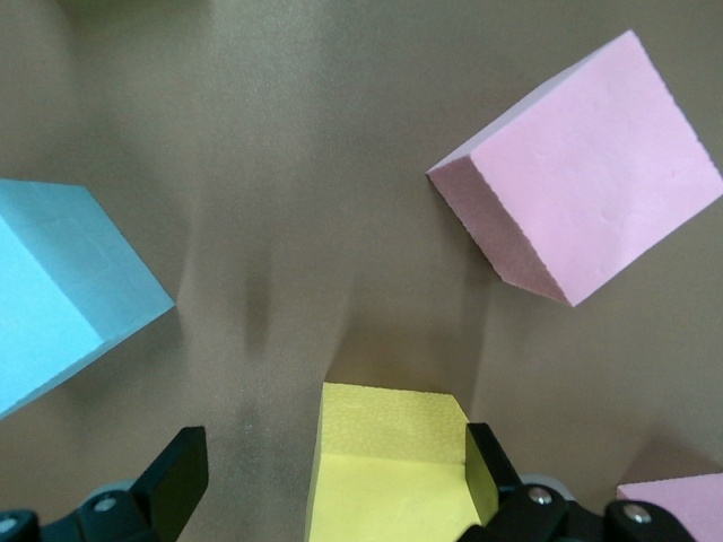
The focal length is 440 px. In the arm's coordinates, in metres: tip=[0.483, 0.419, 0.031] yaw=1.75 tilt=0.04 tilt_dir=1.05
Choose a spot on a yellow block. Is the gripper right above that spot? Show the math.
Yellow block: at (390, 463)
Spot straight below the gripper: (335, 431)
Gap right in the image ≈ 0.019 m
Gap up in the image ≈ 0.003 m
Image right, in the arm's axes = (cos(yaw), sin(yaw)) = (cos(1.75), sin(1.75)) = (-0.178, 0.984)
Image up, in the arm's axes = (-sin(yaw), cos(yaw)) = (-0.984, -0.178)
Move = gap right · image right + gap up · image up = 0.019 · (-0.178, 0.984) + 0.003 · (-0.984, -0.178) = (-0.006, 0.018) m
Target = tip + move = (0.483, 0.419) + (-0.006, 0.018) = (0.477, 0.437) m
Distance to move = √((-0.006)² + 0.018²) = 0.019 m
Lined up (within 0.02 m)? 0.019 < 0.02, so yes
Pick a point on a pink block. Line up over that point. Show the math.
Pink block: at (582, 181)
Spot straight below the gripper: (335, 431)
Gap right in the image ≈ 0.078 m
Gap up in the image ≈ 0.090 m
Image right, in the arm's axes = (cos(yaw), sin(yaw)) = (cos(1.75), sin(1.75)) = (-0.178, 0.984)
Image up, in the arm's axes = (-sin(yaw), cos(yaw)) = (-0.984, -0.178)
Move = gap right · image right + gap up · image up = 0.078 · (-0.178, 0.984) + 0.090 · (-0.984, -0.178) = (-0.102, 0.061) m
Target = tip + move = (0.483, 0.419) + (-0.102, 0.061) = (0.381, 0.480) m
Distance to move = √((-0.102)² + 0.061²) = 0.119 m
Lined up before moving (within 0.02 m)? 0.119 ≥ 0.02, so no
